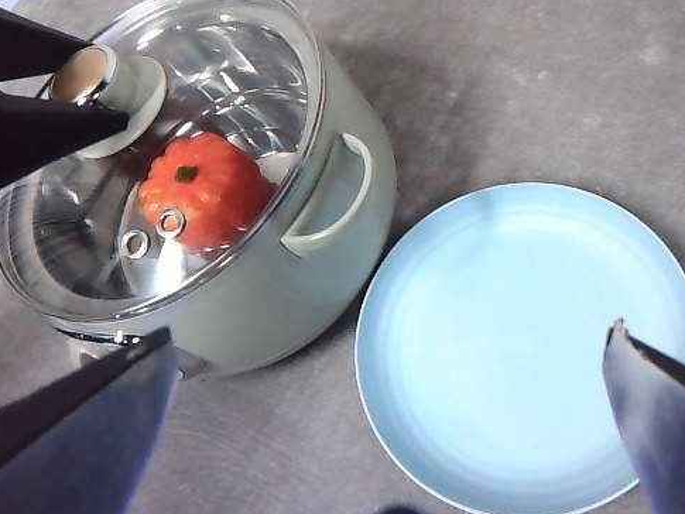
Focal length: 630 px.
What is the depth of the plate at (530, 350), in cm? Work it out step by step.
True size ≈ 19.8 cm
Edges: (437, 496), (608, 200)
Apparent size = √((608 - 437)² + (496 - 200)²) = 342 px
Depth = focal length × true size / apparent size = 630 × 19.8 / 342 = 36.5 cm
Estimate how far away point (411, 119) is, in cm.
49.9
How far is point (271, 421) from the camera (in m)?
0.434
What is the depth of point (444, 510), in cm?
36.6
